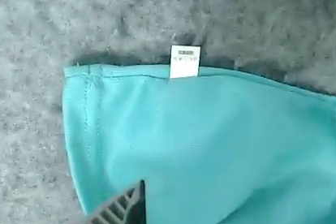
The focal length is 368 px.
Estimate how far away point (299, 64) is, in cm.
16.7
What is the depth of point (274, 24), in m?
0.16
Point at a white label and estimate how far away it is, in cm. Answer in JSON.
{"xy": [185, 61], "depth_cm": 16.6}
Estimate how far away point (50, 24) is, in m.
0.16
